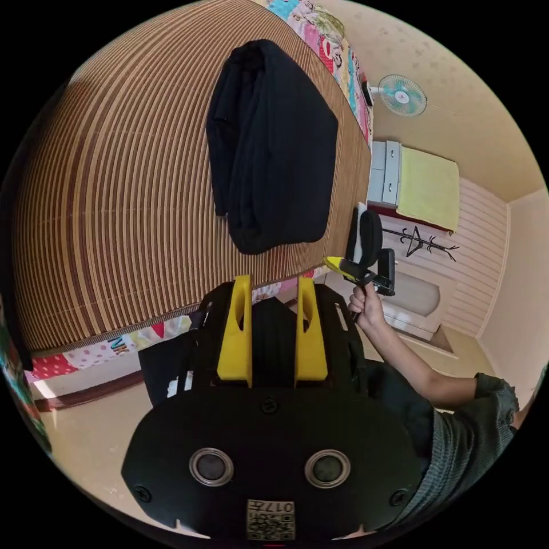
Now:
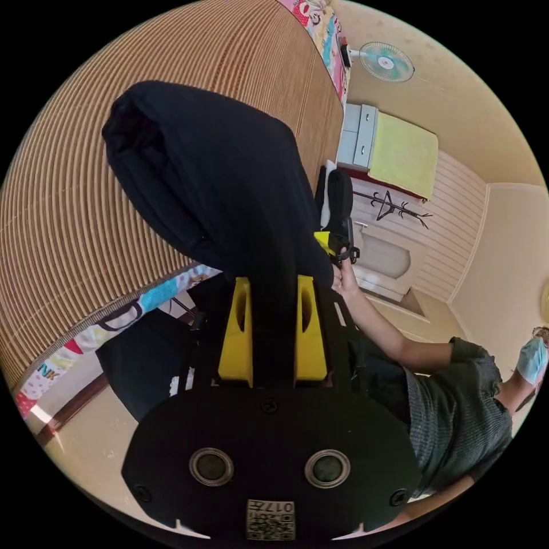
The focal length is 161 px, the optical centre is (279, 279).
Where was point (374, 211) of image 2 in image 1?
[404, 248]
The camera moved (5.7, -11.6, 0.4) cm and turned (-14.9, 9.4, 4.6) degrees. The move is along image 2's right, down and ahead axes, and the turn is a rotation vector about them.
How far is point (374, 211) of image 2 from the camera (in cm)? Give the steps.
In image 1: (404, 248)
Lens distortion: too large to triangulate
Depth ≈ 185.4 cm
